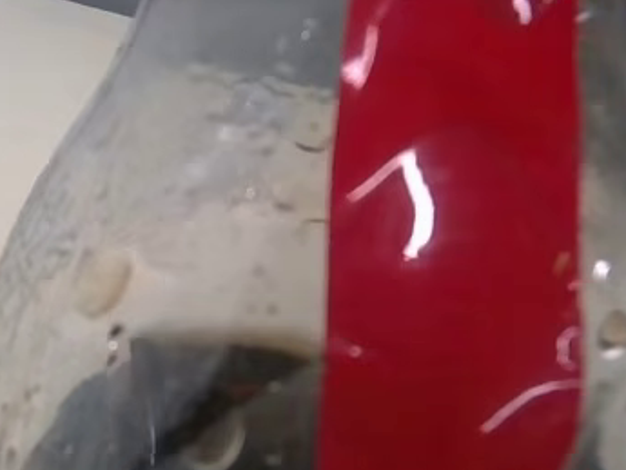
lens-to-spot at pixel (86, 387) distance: 8.9 cm
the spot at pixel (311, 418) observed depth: 7.7 cm
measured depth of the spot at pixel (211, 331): 9.0 cm
